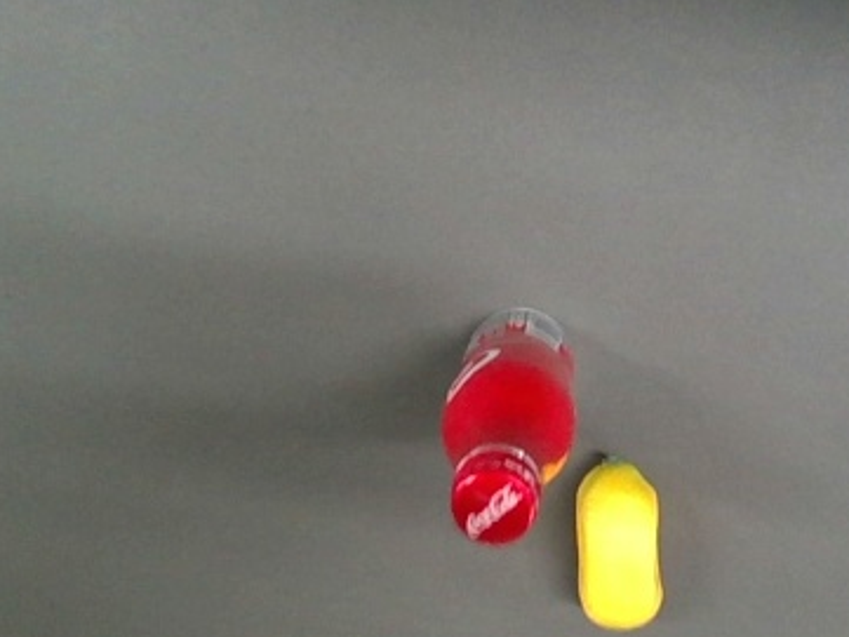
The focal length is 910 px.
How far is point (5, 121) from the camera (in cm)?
40.6
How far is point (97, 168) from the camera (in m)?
0.413
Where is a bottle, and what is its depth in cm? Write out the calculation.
Location: (511, 414)
Edge pixels: (443, 426), (575, 426)
Size in pixels = 575 - 443 = 132 px
Actual size ≈ 4.9 cm
Depth = focal length × actual size / size in pixels = 910 × 4.9 / 132 = 33.8 cm
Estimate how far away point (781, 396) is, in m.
0.450
